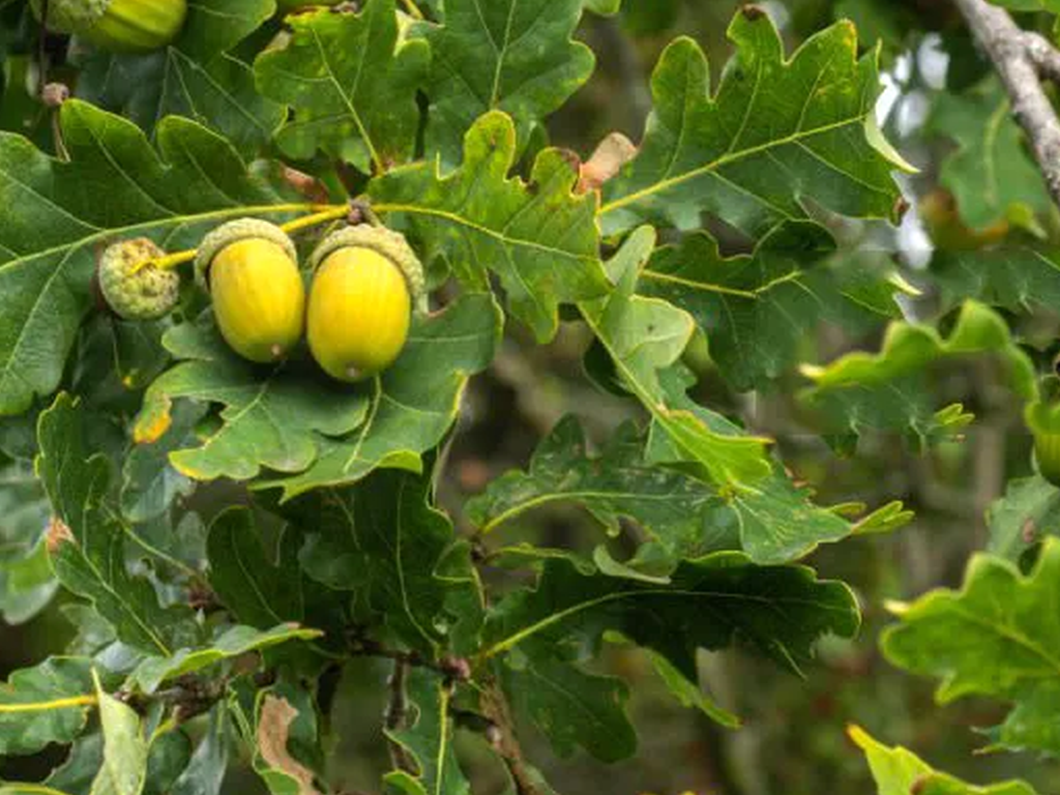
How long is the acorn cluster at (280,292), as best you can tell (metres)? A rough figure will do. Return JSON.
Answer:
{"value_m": 0.05}
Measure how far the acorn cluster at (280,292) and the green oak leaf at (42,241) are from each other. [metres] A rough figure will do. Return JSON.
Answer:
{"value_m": 0.04}
